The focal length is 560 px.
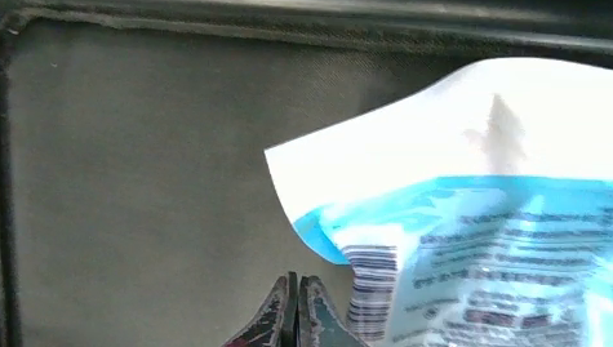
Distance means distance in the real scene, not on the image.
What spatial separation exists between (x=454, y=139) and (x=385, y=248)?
29 mm

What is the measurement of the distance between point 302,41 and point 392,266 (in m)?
0.068

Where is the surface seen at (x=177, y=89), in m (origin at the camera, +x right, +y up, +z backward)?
(-0.041, 0.026, -0.178)

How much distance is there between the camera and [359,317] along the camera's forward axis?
131 mm

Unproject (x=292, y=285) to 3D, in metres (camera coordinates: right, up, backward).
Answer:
(-0.003, -0.027, -0.132)

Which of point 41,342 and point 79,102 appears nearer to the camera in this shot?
point 79,102

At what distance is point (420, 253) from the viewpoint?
4.95 inches

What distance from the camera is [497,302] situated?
0.413 feet

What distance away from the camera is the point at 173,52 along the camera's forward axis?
0.176 metres

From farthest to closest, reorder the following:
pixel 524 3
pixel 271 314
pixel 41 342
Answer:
pixel 41 342 > pixel 271 314 > pixel 524 3

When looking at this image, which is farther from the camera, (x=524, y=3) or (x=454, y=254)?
(x=454, y=254)

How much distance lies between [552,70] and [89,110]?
0.148m

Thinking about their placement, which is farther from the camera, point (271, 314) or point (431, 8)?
point (271, 314)

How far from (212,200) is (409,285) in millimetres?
78

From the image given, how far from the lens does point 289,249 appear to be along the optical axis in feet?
0.570

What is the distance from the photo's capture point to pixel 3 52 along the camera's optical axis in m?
0.203

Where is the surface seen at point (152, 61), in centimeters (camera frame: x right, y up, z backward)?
(-4.9, 3.5, -18.0)

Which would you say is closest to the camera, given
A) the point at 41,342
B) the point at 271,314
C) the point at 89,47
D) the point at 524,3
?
the point at 524,3

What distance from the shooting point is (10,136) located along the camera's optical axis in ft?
0.688

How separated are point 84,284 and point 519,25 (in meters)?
0.187

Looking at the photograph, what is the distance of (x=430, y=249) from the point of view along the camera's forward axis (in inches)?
4.92

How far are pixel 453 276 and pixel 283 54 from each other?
79 mm

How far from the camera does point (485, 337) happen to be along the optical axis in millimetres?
128
